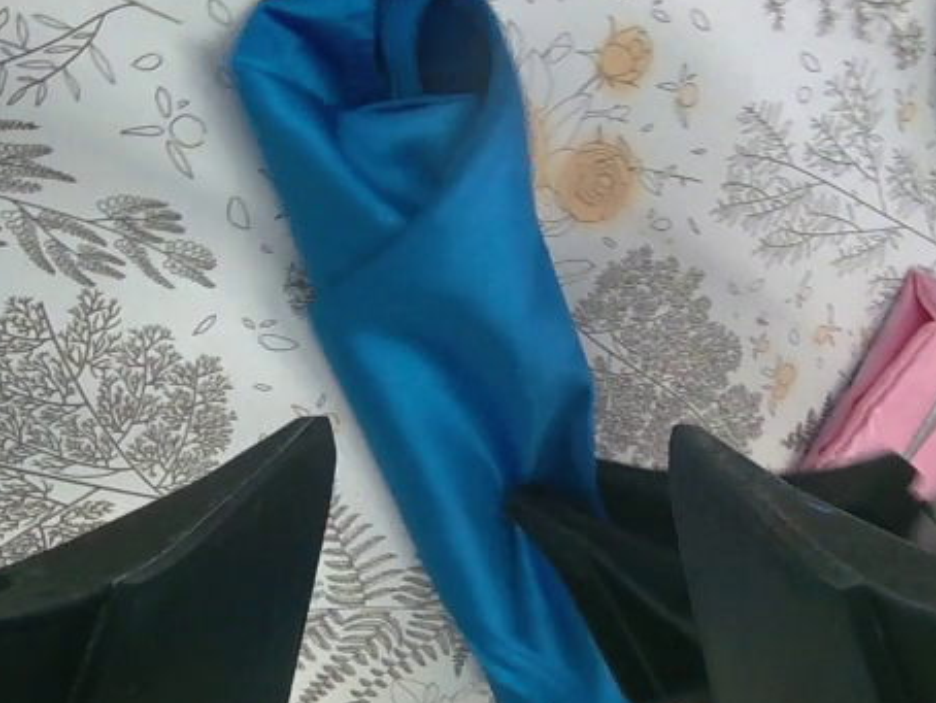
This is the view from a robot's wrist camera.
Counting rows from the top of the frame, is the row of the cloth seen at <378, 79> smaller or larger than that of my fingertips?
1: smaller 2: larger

1

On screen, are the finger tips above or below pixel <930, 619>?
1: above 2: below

1

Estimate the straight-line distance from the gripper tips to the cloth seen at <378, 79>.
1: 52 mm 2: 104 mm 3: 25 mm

2

